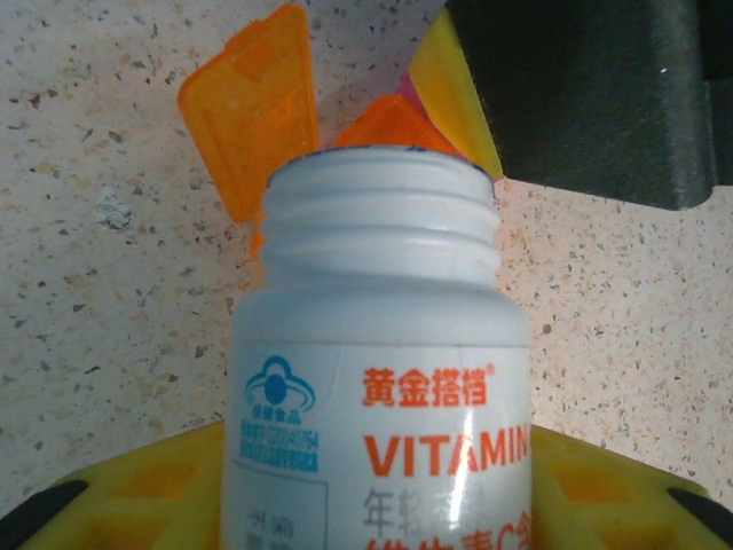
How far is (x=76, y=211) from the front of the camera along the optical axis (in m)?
0.108

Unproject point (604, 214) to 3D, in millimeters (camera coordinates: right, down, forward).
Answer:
(92, -23, 172)

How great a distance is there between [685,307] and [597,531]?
0.167 meters

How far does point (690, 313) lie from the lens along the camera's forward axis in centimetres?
18.3

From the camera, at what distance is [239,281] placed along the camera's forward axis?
0.119 meters

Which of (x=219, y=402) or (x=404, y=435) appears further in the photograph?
(x=219, y=402)

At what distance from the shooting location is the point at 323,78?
0.447ft

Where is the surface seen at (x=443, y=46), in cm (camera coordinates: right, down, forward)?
(1.5, -4.3, 8.4)

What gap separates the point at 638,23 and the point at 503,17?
0.067 ft

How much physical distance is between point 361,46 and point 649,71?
0.098 m

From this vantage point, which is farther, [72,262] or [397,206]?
[72,262]

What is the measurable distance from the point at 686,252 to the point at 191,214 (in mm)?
194

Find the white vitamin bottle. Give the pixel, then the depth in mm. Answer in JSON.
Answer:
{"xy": [378, 345], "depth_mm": 49}

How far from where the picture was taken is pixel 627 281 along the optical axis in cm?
17.2

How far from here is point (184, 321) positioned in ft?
0.371

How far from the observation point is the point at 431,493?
1.88 inches

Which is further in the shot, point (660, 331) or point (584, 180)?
point (660, 331)

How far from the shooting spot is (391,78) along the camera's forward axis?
14.5 cm
